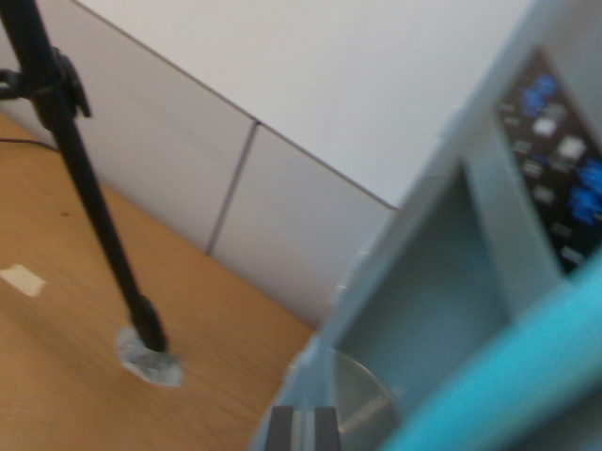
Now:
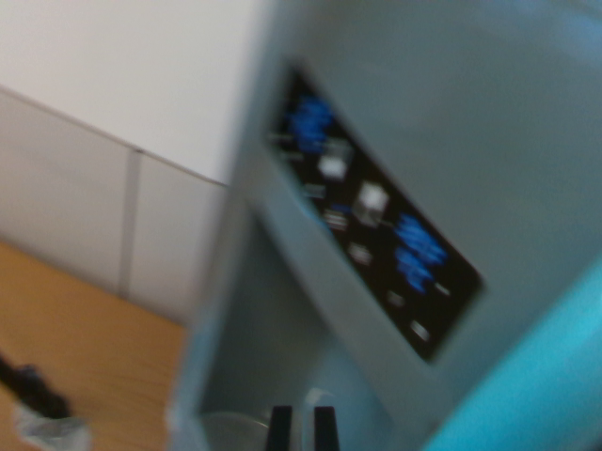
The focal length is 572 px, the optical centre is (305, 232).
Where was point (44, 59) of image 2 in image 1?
[193, 28]
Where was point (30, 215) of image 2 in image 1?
[138, 168]
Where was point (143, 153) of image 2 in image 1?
[261, 124]
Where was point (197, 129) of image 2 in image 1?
[321, 110]
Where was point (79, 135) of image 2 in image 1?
[206, 101]
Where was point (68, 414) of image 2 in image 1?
[164, 350]
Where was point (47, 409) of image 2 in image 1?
[154, 341]
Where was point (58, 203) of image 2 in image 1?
[169, 161]
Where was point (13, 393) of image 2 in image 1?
[133, 320]
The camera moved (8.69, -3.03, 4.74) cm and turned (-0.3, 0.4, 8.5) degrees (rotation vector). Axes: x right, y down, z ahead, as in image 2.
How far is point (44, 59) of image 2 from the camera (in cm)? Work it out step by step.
Match in image 1: (193, 28)
Lens distortion: small
With the camera's turn undone = (193, 28) rotated by (0.3, -0.4, -8.5) degrees = (159, 43)
Disparity in x = 159 - 44 = 115 px
Pixels from centre = 159 - 305 = -146 px
Depth = (focal length * move right - pixels from centre * move ahead) / disparity = (572 * 8.69 - (-146) * 4.74) / 115 = (4970.68 - (-692.04)) / 115 = 5662.72 / 115 = 49.2 cm
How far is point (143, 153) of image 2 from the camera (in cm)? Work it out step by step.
Match in image 1: (261, 124)
Lens distortion: small
With the camera's turn undone = (261, 124) rotated by (0.3, -0.4, -8.5) degrees = (241, 129)
Disparity in x = 241 - 143 = 98 px
Pixels from centre = 241 - 305 = -64 px
Depth = (focal length * move right - pixels from centre * move ahead) / disparity = (572 * 8.69 - (-64) * 4.74) / 98 = (4970.68 - (-303.36)) / 98 = 5274.04 / 98 = 53.8 cm
